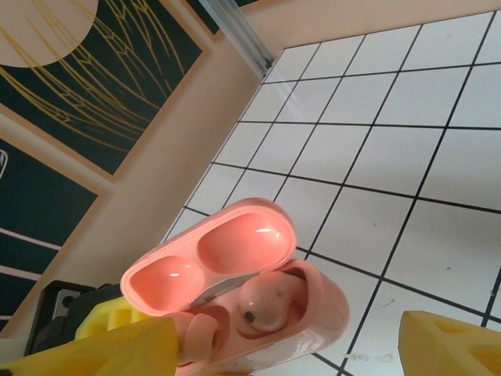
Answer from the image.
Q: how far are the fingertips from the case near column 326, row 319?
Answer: 12 mm
